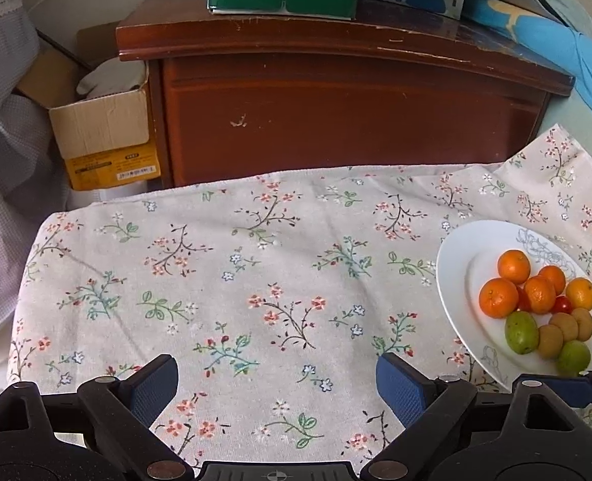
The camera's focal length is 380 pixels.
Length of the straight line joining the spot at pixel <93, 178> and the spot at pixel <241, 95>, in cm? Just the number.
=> 27.5
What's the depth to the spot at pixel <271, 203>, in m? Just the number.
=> 0.346
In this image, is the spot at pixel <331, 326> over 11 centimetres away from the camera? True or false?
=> true
